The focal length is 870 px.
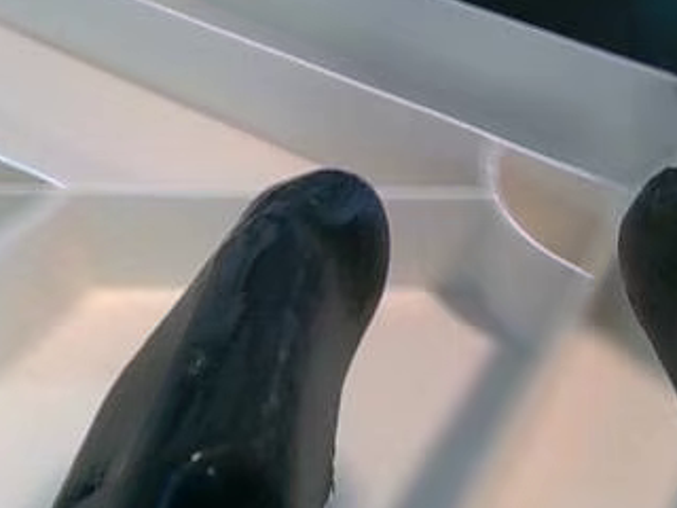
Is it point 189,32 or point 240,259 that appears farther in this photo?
point 189,32

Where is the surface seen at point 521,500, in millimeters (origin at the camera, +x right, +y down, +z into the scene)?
(31, 41, 145)

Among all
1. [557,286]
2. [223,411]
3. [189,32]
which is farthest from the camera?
[189,32]

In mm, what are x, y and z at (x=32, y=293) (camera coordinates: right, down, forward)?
(-58, 7, 171)

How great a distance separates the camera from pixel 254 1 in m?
0.25

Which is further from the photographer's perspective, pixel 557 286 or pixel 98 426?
pixel 557 286

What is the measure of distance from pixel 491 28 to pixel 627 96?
4.1cm

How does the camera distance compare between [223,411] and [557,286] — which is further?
[557,286]

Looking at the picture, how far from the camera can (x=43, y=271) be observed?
0.567 ft

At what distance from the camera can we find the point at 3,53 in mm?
245

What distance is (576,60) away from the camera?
20.6cm

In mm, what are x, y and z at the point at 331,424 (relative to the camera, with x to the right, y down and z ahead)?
(0, 16, 82)

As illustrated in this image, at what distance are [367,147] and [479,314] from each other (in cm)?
5.4

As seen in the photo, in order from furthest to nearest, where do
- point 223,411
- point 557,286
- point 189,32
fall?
point 189,32, point 557,286, point 223,411

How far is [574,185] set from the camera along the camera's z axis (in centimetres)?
17.4

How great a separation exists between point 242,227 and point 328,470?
2.4 cm

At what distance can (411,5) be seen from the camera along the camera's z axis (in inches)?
9.10

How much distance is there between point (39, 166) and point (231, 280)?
15.2 centimetres

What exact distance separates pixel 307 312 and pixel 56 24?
201 mm

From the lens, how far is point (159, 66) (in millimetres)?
230

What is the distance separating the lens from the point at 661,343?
93mm

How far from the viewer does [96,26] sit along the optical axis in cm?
23.8

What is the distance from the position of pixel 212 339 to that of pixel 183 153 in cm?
15.5
